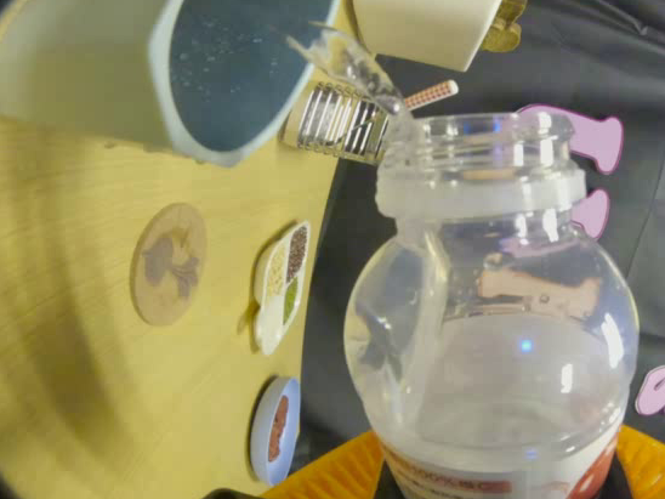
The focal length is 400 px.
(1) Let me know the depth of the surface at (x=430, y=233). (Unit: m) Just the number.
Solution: 0.076
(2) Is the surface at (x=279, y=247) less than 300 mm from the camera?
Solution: No
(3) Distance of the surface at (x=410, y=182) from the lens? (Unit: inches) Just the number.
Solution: 3.0
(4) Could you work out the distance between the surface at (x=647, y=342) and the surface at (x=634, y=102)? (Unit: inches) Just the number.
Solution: 30.1
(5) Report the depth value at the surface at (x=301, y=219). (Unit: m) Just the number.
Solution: 0.524
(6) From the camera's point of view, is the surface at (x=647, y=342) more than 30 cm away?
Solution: Yes
